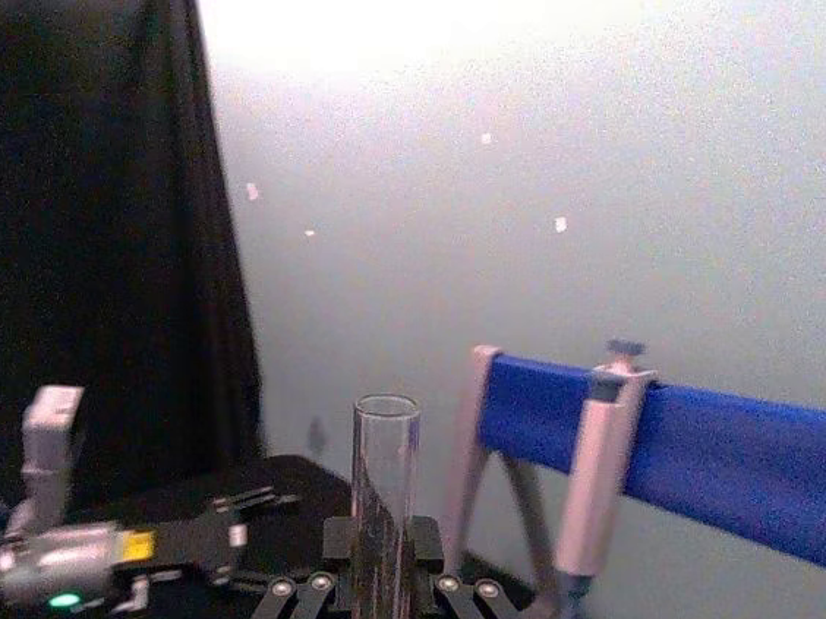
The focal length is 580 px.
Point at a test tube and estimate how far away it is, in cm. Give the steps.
Location: (384, 417)
Endpoints: (353, 522), (408, 524)
Span in pixels = sqrt((408 - 353)^2 + (524 - 522)^2) = 55 px
Physical span ≈ 1.4 cm
Depth = focal length * physical span / span in pixels = 580 * 1.4 / 55 = 14.8 cm
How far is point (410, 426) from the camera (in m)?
0.14
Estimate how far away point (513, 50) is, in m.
0.49
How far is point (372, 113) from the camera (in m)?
0.67
